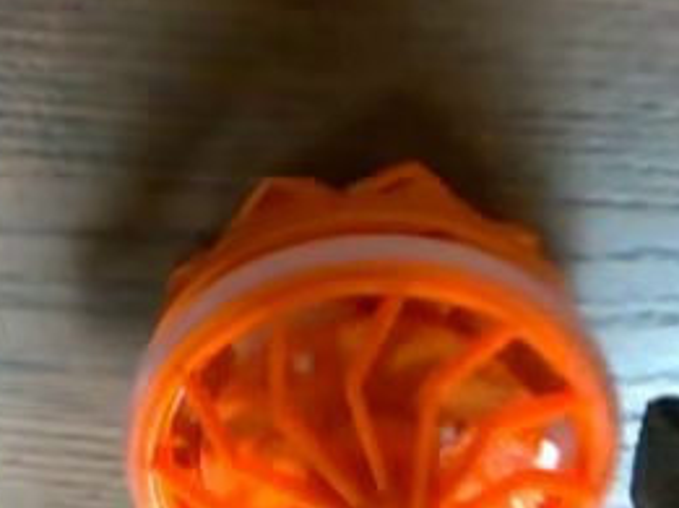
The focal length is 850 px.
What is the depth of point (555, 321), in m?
0.082
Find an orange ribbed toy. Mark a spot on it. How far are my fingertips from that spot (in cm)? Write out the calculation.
Where the fingertips would meet: pixel (310, 447), depth ≈ 9.5 cm
Orange ribbed toy: pixel (375, 418), depth ≈ 8.1 cm
Ahead = object depth − fingertip depth = 8.1 − 9.5 = -1.4 cm
Right of the fingertips ≈ 0.6 cm
Down from the fingertips ≈ -0.8 cm
Total distance = √(ahead² + right² + down²) = √((-1.4)² + 0.6² + (-0.8)²) = 1.7 cm
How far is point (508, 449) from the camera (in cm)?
8.4
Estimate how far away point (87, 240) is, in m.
0.104
